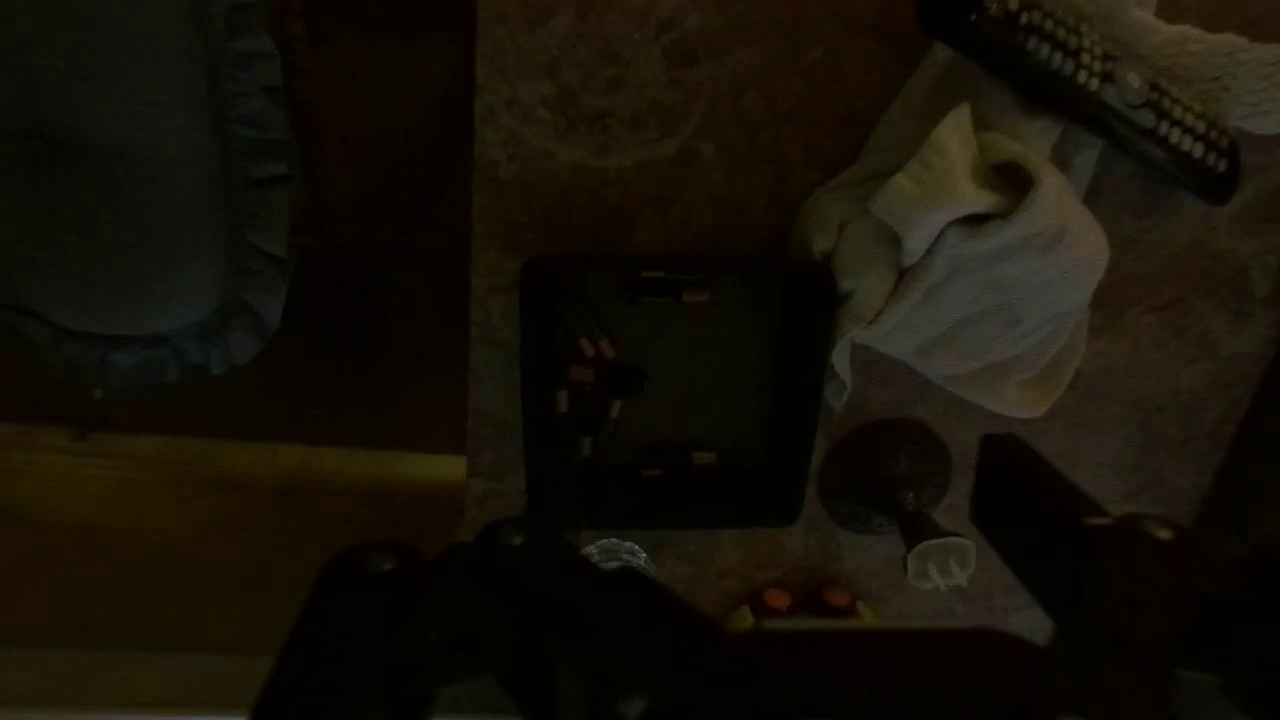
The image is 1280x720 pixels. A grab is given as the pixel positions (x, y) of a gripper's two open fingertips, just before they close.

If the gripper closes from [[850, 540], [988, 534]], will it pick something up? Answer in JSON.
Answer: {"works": true}

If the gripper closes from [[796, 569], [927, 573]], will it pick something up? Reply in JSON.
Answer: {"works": false, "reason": "slips"}

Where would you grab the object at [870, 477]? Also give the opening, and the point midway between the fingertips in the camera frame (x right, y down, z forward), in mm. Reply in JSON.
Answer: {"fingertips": [[879, 563], [967, 514]], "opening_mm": 61, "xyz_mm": [172, 108, 454]}

